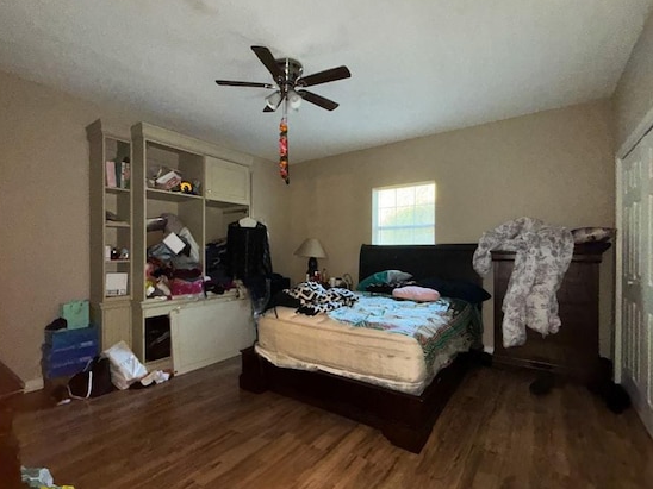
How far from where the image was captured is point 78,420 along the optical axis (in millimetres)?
2268

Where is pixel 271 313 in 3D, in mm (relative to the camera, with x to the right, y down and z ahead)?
(-478, 594, 2718)

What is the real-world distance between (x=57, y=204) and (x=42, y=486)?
9.00 feet

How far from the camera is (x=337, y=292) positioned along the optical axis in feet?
9.96

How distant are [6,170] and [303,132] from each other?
2842mm

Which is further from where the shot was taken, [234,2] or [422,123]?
[422,123]

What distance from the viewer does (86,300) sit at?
9.99 feet

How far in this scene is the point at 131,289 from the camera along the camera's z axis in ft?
10.4

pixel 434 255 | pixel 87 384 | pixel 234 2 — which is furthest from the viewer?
pixel 434 255

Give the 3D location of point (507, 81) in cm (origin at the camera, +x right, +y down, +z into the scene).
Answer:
(155, -140, 284)

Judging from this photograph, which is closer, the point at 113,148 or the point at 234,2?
the point at 234,2

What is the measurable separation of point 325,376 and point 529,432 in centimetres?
142

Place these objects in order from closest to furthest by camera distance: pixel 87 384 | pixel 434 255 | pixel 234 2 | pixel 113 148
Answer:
pixel 234 2
pixel 87 384
pixel 113 148
pixel 434 255

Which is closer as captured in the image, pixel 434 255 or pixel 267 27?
pixel 267 27

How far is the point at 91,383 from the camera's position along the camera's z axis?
2.64 metres

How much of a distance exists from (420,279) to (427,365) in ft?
6.48

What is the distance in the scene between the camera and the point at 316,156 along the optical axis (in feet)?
16.4

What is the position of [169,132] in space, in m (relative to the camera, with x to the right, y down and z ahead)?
(-1.60, -1.14, 3.26)

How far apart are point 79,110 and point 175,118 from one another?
33.6 inches

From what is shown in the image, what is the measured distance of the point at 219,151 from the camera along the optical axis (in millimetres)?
3784

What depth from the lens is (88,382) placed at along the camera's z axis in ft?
8.66

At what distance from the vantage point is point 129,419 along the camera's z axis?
2300 mm

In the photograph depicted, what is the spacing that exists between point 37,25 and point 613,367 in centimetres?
511
